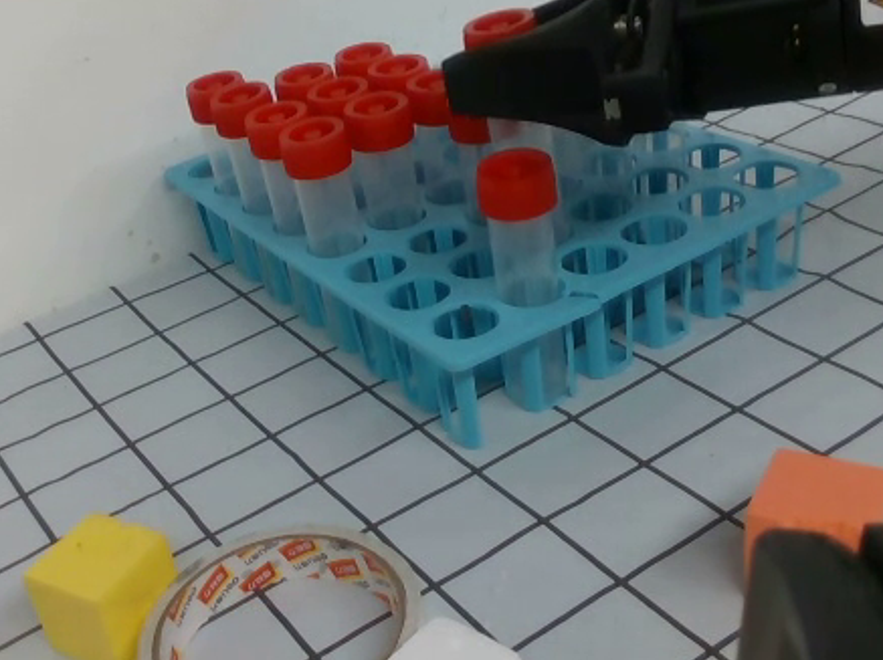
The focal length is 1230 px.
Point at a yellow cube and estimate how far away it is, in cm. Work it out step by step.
Pixel: (95, 586)
Endpoints: (62, 653), (126, 522)
Size in pixels = sqrt((126 - 62)**2 + (653 - 522)**2) = 146 px
Real size ~ 4.9 cm
Distance from the camera = focal length * real size / size in pixels = 1230 * 4.9 / 146 = 41.3 cm
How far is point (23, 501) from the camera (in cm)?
50.4
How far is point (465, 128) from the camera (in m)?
0.512
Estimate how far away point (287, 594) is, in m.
0.429
